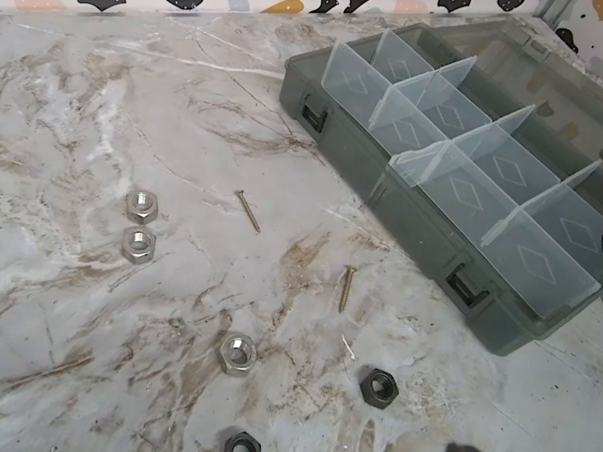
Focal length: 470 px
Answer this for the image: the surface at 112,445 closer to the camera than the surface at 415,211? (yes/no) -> Yes.
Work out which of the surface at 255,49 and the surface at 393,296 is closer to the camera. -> The surface at 393,296.
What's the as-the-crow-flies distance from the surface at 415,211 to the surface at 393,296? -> 6.6cm.
